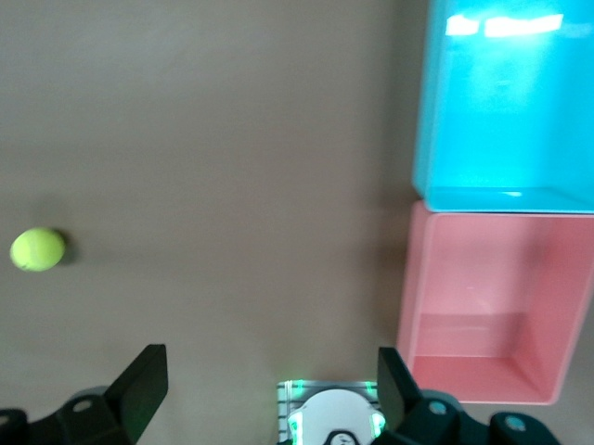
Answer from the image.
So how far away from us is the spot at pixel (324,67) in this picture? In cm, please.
50.5 cm
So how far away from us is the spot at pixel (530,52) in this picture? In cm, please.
49.4 cm
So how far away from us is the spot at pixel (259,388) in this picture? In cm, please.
69.6 cm
